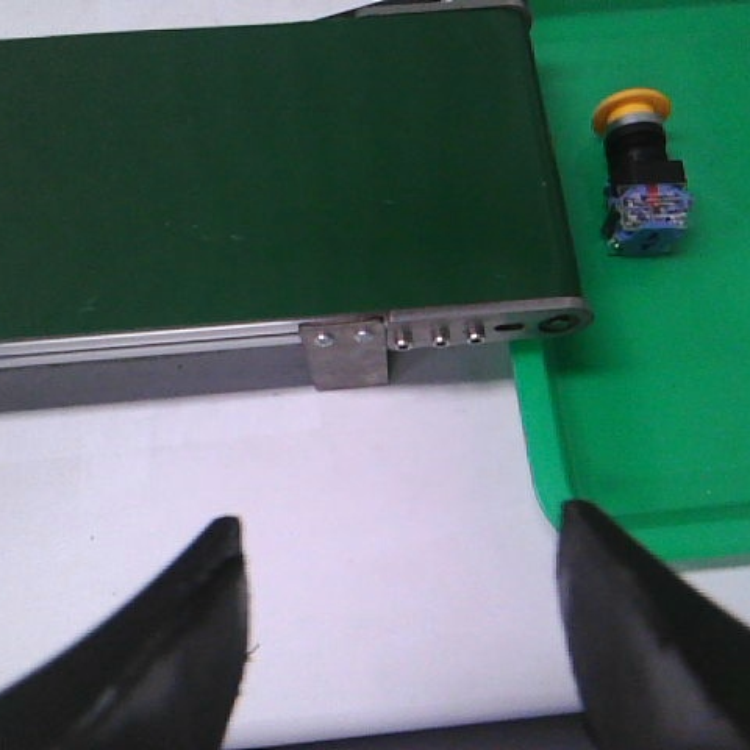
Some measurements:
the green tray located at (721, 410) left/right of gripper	right
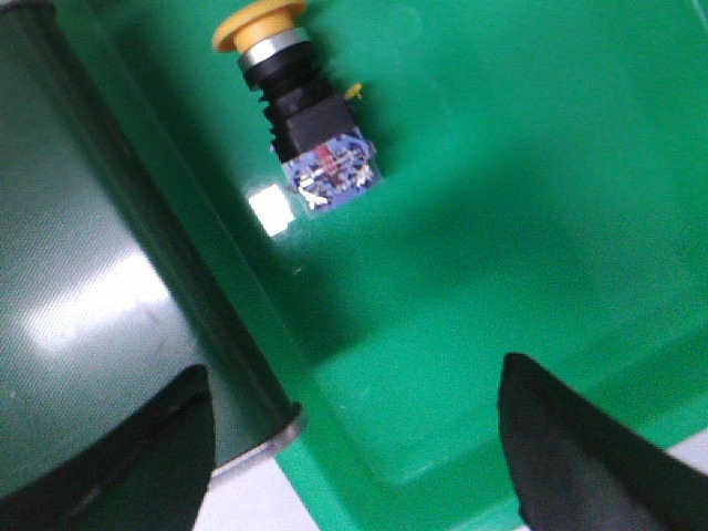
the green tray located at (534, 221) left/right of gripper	right
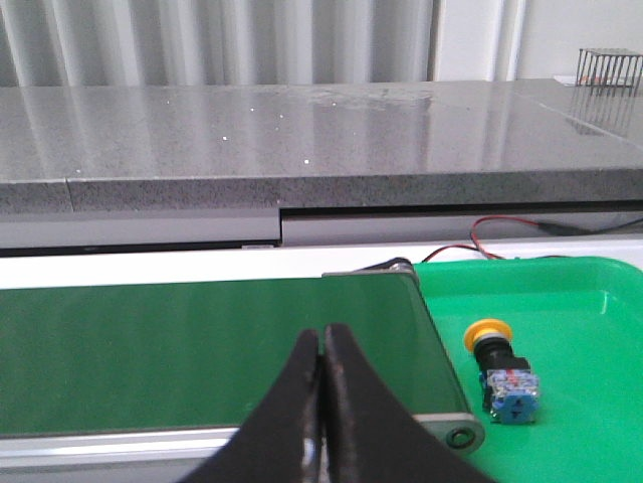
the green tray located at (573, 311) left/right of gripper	right
